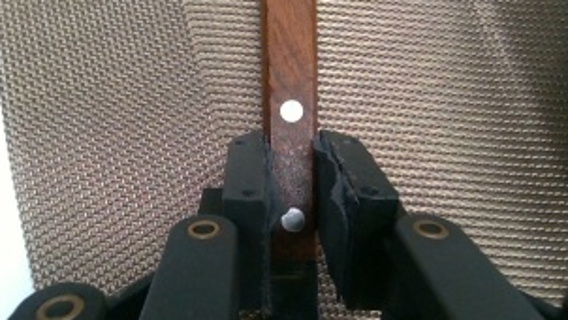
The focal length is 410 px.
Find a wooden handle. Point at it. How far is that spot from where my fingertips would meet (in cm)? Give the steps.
Where the fingertips would meet: pixel (286, 169), depth ≈ 11.2 cm
Wooden handle: pixel (290, 85), depth ≈ 9.7 cm
Ahead = object depth - fingertip depth = 9.7 - 11.2 = -1.5 cm
Right of the fingertips ≈ 0.0 cm
Down from the fingertips ≈ -2.0 cm
Distance = √(ahead² + right² + down²) = √((-1.5)² + 0.0² + (-2.0)²) = 2.5 cm
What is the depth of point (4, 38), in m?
0.12
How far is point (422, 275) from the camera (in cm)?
6.1
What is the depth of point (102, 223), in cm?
11.1
